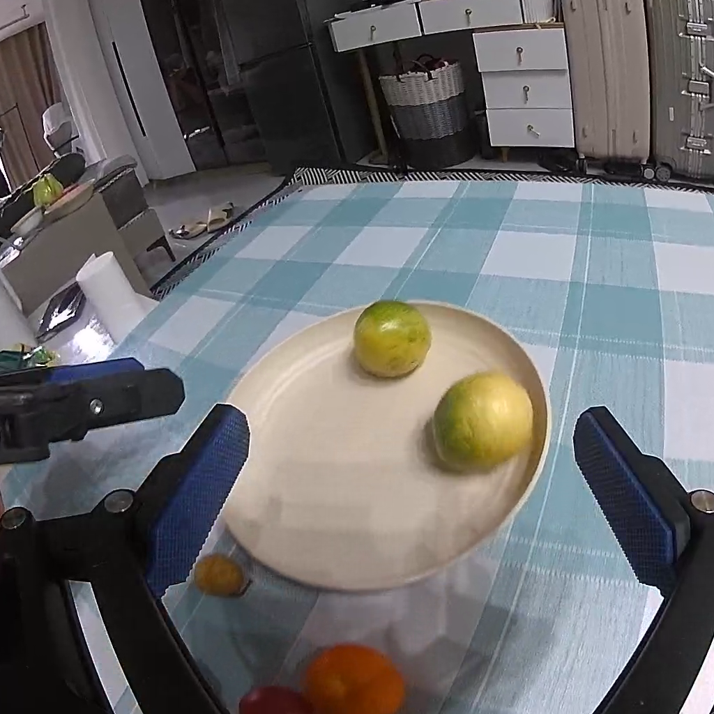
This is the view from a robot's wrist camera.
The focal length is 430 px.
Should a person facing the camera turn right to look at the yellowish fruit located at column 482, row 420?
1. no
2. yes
1. no
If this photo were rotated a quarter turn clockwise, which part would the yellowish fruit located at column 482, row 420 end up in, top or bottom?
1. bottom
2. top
1. bottom
